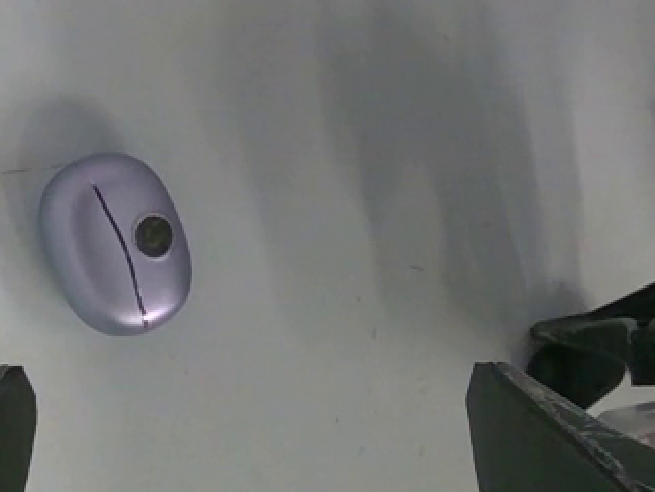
Q1. Which is nearest the camera out of point x=288, y=434 and point x=593, y=464?
A1. point x=593, y=464

Q2. How far from the camera would you say point x=383, y=27 is, in cm?
A2. 39.0

Q3. Let me know the depth of point x=496, y=490. (Unit: cm)
A3. 13.0

Q4. Quick one: point x=358, y=391 nearer the lens than point x=544, y=233? Reply YES or NO.
A4. YES.

Q5. Distance between point x=593, y=464 and point x=288, y=434 please
(Unit: cm)
A5. 26.8

Q6. Please determine how far apart point x=383, y=27 and point x=358, y=391 are. (Unit: cm)
A6. 16.0

